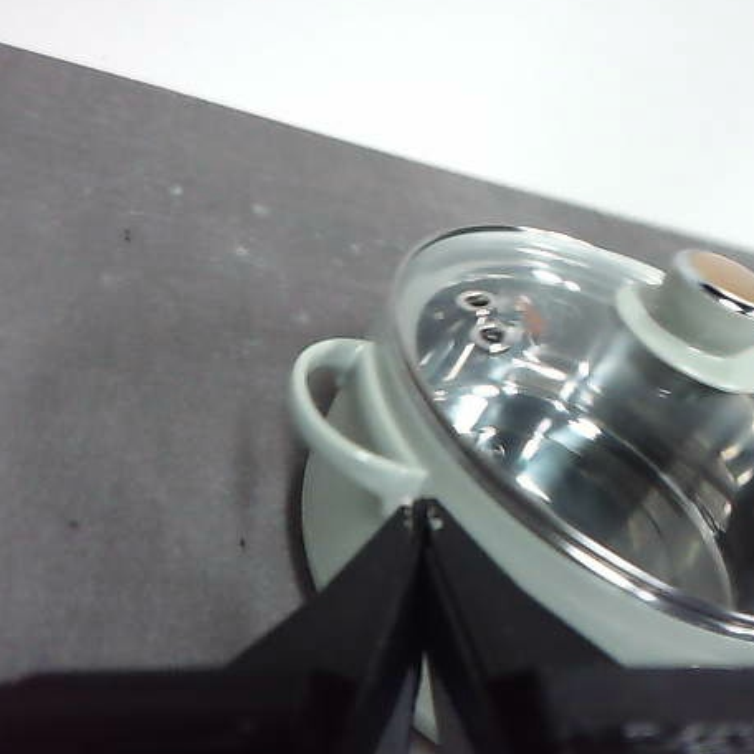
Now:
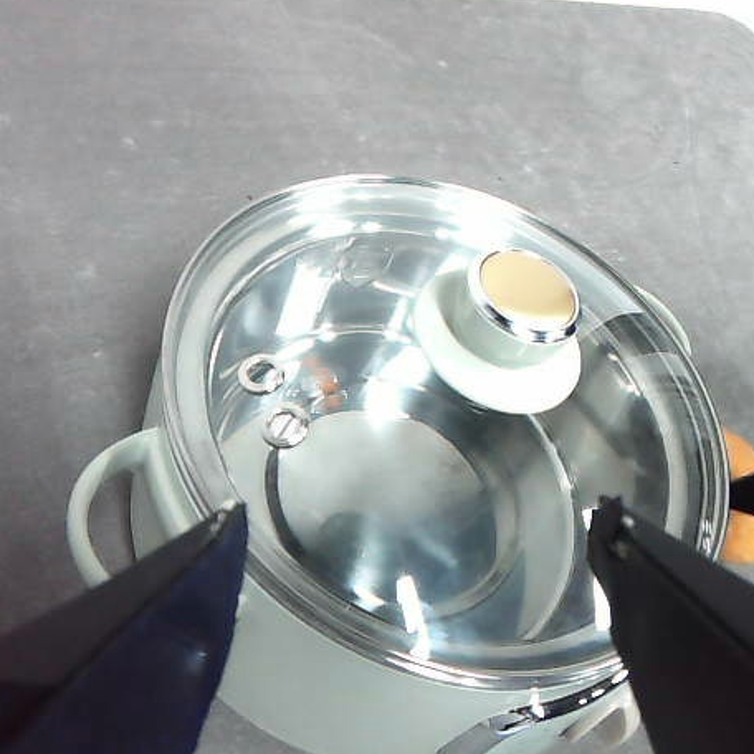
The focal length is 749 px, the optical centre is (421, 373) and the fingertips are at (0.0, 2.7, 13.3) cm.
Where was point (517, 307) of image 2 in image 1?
[725, 289]
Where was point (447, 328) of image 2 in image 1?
[651, 318]
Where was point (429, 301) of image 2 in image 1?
[633, 299]
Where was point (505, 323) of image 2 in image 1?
[714, 293]
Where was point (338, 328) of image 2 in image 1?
[519, 387]
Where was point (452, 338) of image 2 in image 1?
[656, 325]
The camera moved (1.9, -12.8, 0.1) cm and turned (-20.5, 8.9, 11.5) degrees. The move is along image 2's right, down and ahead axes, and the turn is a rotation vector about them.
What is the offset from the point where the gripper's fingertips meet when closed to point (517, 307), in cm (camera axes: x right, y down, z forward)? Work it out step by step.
Match in image 1: (725, 289)
Lens distortion: small
Without the rotation = (725, 289) rotated by (20.5, -8.9, -11.5) degrees = (573, -48)
Disparity in y = -48 - 307 = -355 px
Pixels from centre = -48 - 373 = -421 px
Depth = (focal length * move down - pixels from centre * move ahead) / disparity = (749 * (-12.8) - (-421) * 0.1) / (-355) = (-9587.2 - (-42.1)) / (-355) = -9545.1 / (-355) = 26.9 cm
Right of the camera = (x - centre x) * depth / focal length = (517 - 421) * 26.9 / 749 = 3.4 cm
Down from the camera = (y - centre y) * depth / focal length = (307 - 373) * 26.9 / 749 = -2.4 cm
Offset = (right, down, depth) - fingertips = (3.4, -2.4, 26.9) - (0.0, 2.7, 13.3) = (3.4, -5.1, 13.6) cm
Is that point where the fingertips would close? no
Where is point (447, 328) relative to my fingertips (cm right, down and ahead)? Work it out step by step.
Match in image 1: (651, 318)
Lens distortion: small
Without the rotation = (651, 318) rotated by (20.5, -8.9, -11.5) degrees = (501, -1)
Disparity in y = -1 - 328 = -329 px
Pixels from centre = -1 - 373 = -374 px
Depth = (focal length * move down - pixels from centre * move ahead) / disparity = (749 * (-12.8) - (-374) * 0.1) / (-329) = (-9587.2 - (-37.4)) / (-329) = -9549.8 / (-329) = 29.0 cm
Right of the camera = (x - centre x) * depth / focal length = (447 - 421) * 29.0 / 749 = 1.0 cm
Down from the camera = (y - centre y) * depth / focal length = (328 - 373) * 29.0 / 749 = -1.7 cm
Offset = (right, down, depth) - fingertips = (1.0, -1.7, 29.0) - (0.0, 2.7, 13.3) = (1.0, -4.4, 15.7) cm
Is that point where the fingertips would close? no
